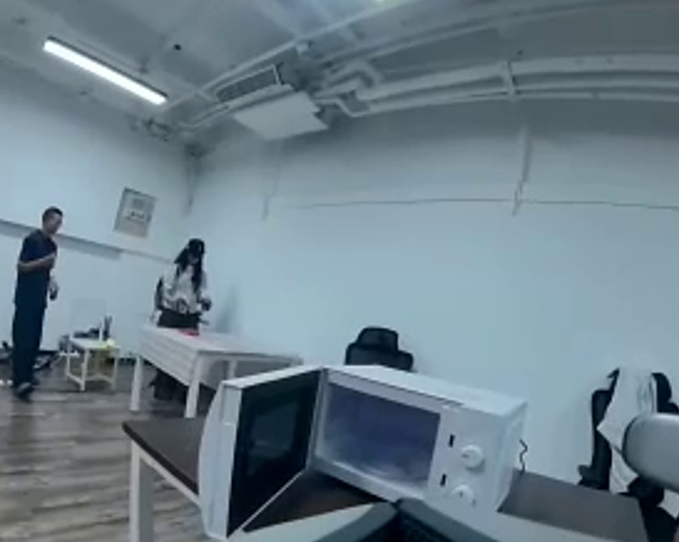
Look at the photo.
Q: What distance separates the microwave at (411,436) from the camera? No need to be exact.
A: 0.9 m.
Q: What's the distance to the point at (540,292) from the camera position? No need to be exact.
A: 2.2 m.
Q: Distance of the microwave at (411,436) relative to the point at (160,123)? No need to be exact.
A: 5.0 m.
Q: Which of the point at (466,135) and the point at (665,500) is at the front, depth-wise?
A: The point at (665,500).
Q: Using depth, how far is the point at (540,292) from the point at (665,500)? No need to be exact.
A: 1.4 m.
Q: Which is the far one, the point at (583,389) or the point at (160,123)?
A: The point at (160,123).
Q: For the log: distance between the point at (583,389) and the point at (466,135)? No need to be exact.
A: 2.0 m.
